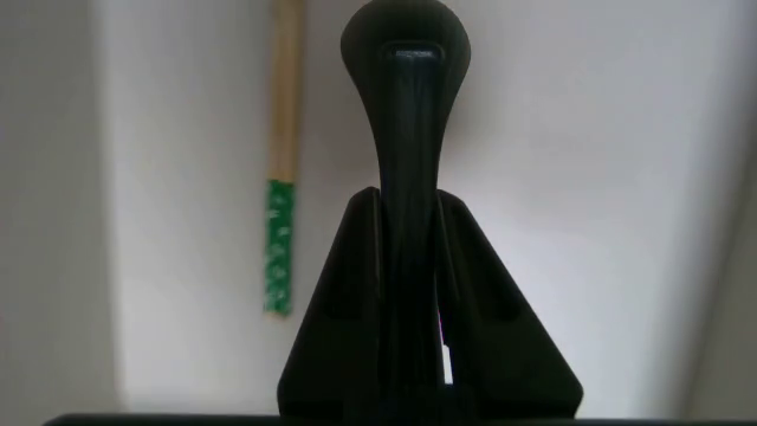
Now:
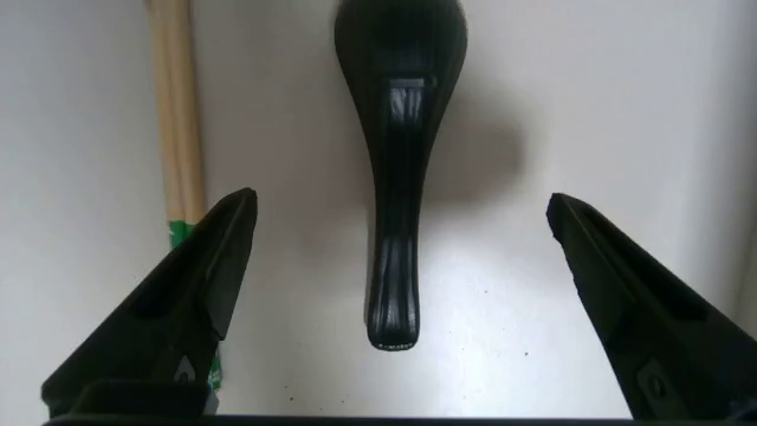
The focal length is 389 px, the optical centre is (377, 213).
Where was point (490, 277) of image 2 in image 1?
[517, 256]
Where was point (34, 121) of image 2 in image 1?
[178, 99]
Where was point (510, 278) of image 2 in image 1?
[534, 259]
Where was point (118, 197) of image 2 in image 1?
[230, 163]
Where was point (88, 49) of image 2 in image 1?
[225, 47]
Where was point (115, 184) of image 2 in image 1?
[229, 152]
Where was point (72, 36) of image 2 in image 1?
[215, 37]
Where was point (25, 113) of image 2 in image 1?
[172, 92]
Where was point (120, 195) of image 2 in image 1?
[231, 162]
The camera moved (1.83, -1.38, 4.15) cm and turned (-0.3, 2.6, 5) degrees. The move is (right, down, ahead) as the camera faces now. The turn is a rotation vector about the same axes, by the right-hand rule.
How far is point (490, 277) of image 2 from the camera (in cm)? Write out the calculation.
Match in image 1: (517, 256)
Lens distortion: small
Corrected for the turn = (517, 256) rotated by (0.3, -2.6, -5) degrees = (500, 242)
Shift in y = 242 - 277 = -35 px
Pixels from centre = 242 - 213 = 29 px
Depth = (focal length * move down - pixels from centre * move ahead) / shift = (389 * (-1.38) - 29 * 4.15) / (-35) = (-536.82 - 120.35) / (-35) = -657.17 / (-35) = 18.8 cm
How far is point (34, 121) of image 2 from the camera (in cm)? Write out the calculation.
Match in image 1: (178, 99)
Lens distortion: small
Corrected for the turn = (178, 99) rotated by (0.3, -2.6, -5) degrees = (145, 113)
Shift in x = 145 - 34 = 111 px
Pixels from centre = 145 - 377 = -232 px
Depth = (focal length * move right - pixels from centre * move ahead) / shift = (389 * 1.83 - (-232) * 4.15) / 111 = (711.87 - (-962.8)) / 111 = 1674.67 / 111 = 15.1 cm
